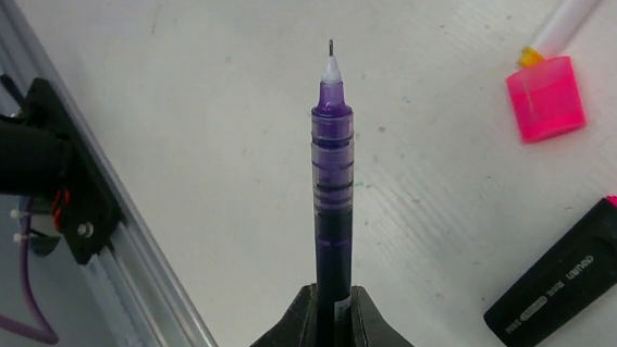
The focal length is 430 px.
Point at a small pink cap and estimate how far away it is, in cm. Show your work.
Position in the image: (543, 89)
Edges: (536, 63), (555, 136)
Size in pixels = √((555 - 536)² + (136 - 63)²) = 75 px
Real size ≈ 3.2 cm
Depth = focal length · real size / size in pixels = 430 · 3.2 / 75 = 18.3 cm
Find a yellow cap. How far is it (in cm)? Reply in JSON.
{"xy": [531, 57], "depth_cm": 18.7}
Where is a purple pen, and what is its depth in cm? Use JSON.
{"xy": [333, 116], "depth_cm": 8.9}
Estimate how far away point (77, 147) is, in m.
0.380
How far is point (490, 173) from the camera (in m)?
0.205
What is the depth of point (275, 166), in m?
0.275
